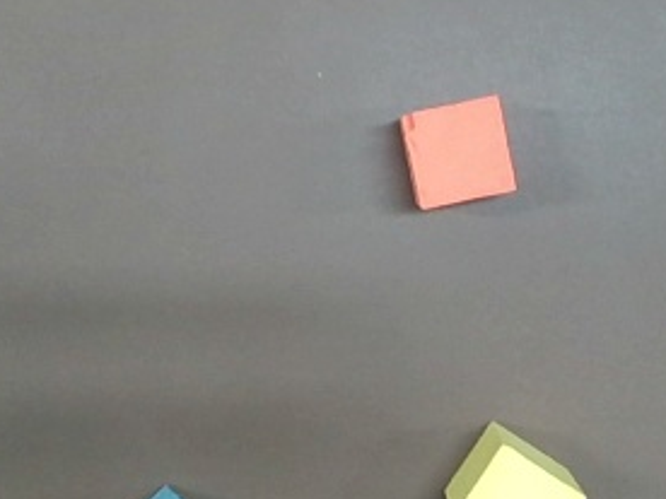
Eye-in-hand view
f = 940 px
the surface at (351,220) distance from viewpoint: 62.9 cm
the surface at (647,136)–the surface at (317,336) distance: 25.9 cm
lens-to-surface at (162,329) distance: 63.9 cm
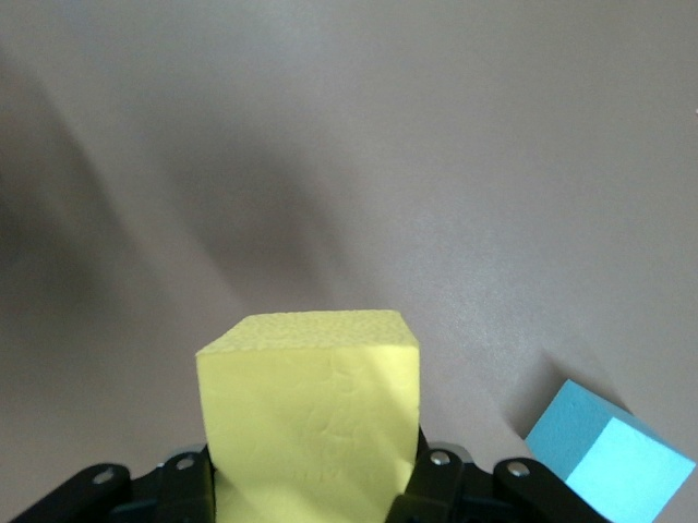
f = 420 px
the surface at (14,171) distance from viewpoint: 30.6 cm
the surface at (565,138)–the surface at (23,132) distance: 38.6 cm
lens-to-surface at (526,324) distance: 30.8 cm
